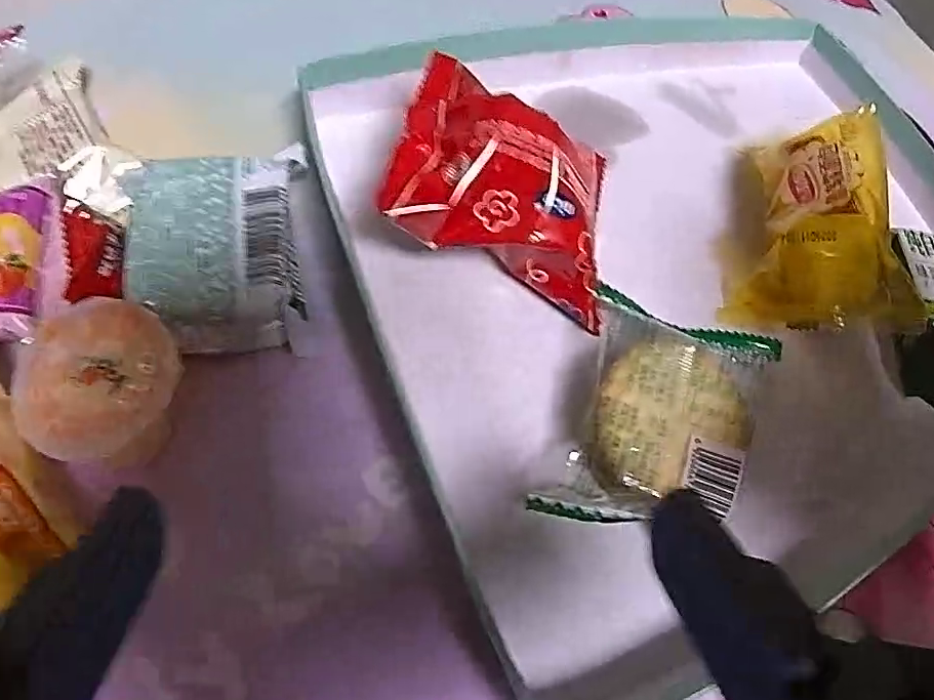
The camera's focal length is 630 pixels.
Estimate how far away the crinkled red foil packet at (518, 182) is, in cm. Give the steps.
Actual span ≈ 4.4 cm
Edges: (483, 249), (553, 119)
Apparent span = √((553 - 483)² + (249 - 119)²) = 148 px
Distance from the camera = focal length × actual span / apparent span = 630 × 4.4 / 148 = 18.7 cm
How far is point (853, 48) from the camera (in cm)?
30.7
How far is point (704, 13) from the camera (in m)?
0.305
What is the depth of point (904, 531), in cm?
14.9
